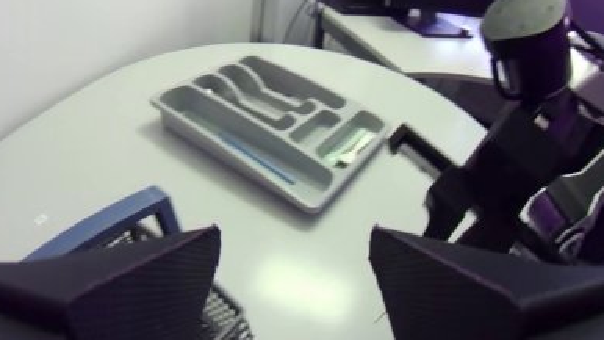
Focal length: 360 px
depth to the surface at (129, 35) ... 30 inches
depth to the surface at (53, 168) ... 19 inches
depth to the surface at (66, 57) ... 25 inches
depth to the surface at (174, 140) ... 23 inches
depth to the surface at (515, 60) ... 7 inches
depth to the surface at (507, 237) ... 8 inches
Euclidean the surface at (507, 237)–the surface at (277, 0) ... 36 inches
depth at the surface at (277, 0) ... 36 inches
